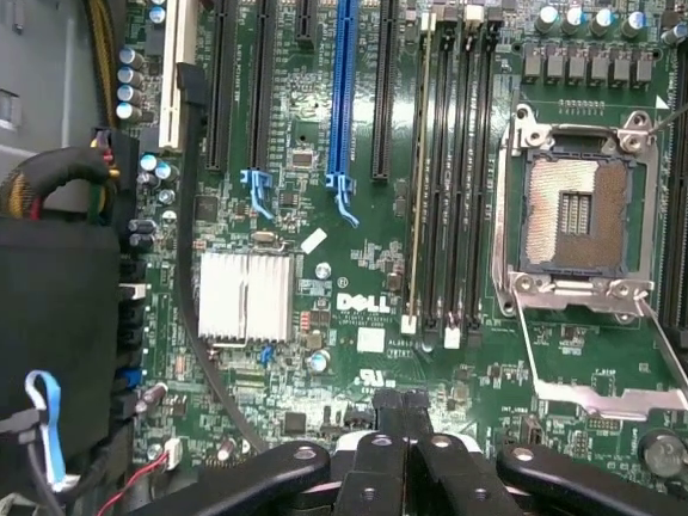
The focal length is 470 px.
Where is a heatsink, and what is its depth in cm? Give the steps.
Location: (245, 288)
Edge pixels: (199, 294), (291, 299)
Span in the image = sqrt((291 - 199)^2 + (299 - 294)^2) = 92 px
Real span: about 4.5 cm
Depth = focal length * real span / span in the image = 470 * 4.5 / 92 = 23.0 cm
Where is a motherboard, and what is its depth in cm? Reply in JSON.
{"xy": [438, 198], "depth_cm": 22.8}
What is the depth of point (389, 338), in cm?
23.5
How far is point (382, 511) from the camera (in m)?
0.08
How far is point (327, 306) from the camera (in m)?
0.24
